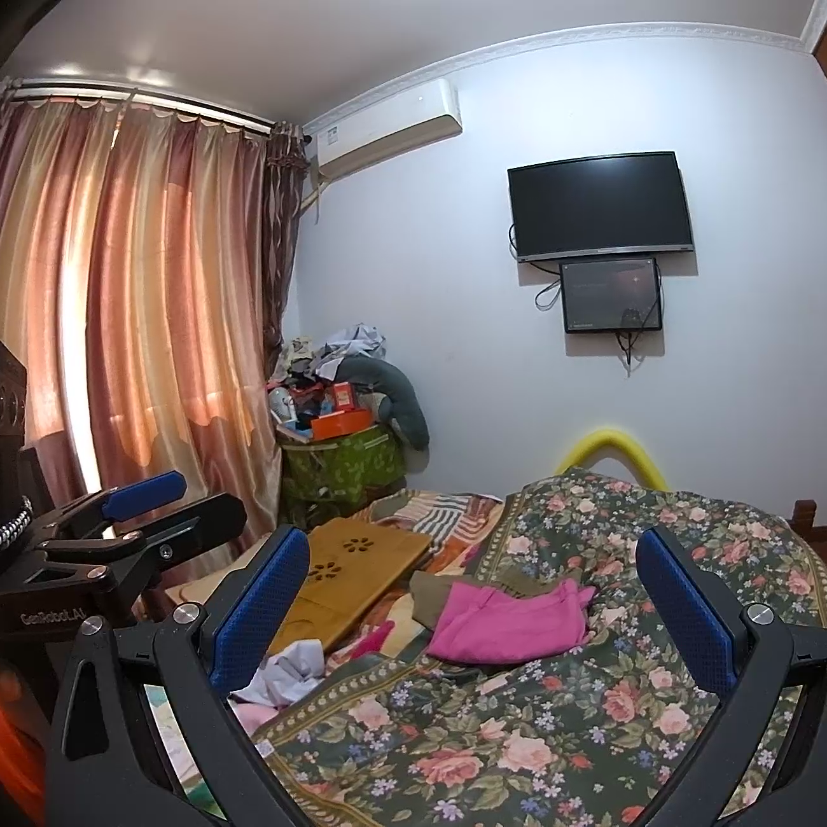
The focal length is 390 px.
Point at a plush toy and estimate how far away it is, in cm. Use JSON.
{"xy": [371, 375], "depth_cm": 175.8}
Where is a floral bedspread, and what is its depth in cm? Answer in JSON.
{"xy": [572, 739], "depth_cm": 30.0}
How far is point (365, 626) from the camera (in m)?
0.657
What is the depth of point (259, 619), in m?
0.082
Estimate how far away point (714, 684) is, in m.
0.060
